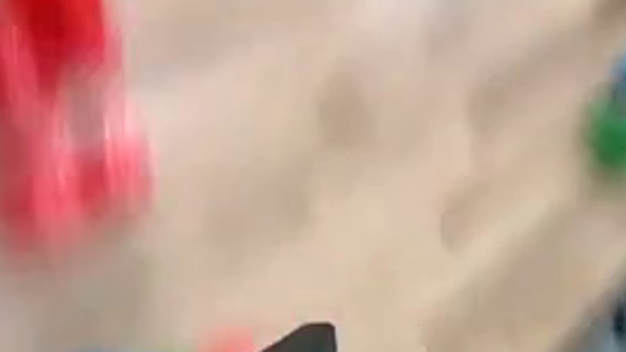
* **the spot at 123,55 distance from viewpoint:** 39.7cm
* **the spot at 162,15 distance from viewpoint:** 41.2cm
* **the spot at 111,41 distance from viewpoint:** 39.3cm
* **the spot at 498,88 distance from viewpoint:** 55.6cm
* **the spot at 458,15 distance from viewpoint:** 54.1cm
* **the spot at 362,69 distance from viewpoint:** 48.4cm
